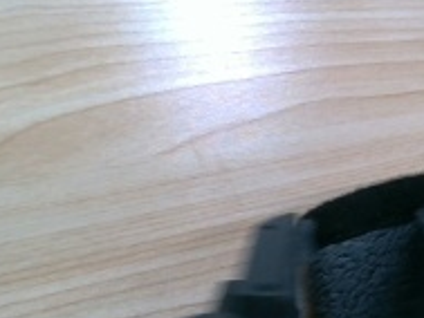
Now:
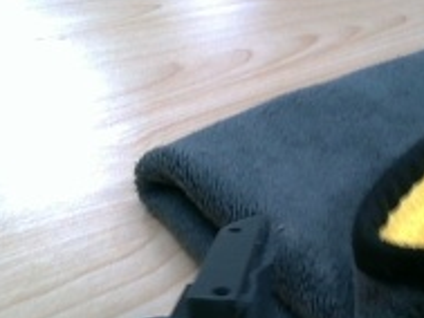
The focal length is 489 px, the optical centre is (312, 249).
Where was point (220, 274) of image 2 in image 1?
on the gripper
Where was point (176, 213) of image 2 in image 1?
moved
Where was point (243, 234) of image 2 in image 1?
on the gripper
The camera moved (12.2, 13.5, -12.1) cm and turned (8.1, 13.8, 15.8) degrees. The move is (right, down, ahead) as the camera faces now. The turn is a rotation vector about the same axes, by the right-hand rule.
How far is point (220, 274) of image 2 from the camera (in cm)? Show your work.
Match in image 1: it moves with the camera, so can't triangulate
Depth ≈ 8.1 cm
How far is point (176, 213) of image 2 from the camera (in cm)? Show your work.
Match in image 1: it moved, so can't triangulate
Depth ≈ 16.4 cm
